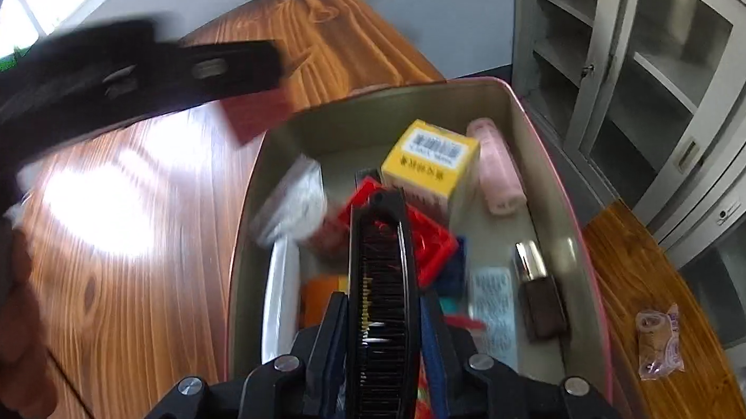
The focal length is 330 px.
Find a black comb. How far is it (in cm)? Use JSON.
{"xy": [383, 281], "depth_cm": 10.9}
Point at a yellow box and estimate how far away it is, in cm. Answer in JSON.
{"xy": [431, 160], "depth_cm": 18.1}
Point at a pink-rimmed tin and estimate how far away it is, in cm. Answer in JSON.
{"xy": [552, 179], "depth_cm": 15.8}
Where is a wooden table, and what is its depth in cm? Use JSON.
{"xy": [125, 186], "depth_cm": 33.0}
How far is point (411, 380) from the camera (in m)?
0.089
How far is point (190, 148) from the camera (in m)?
0.328
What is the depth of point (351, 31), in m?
0.387
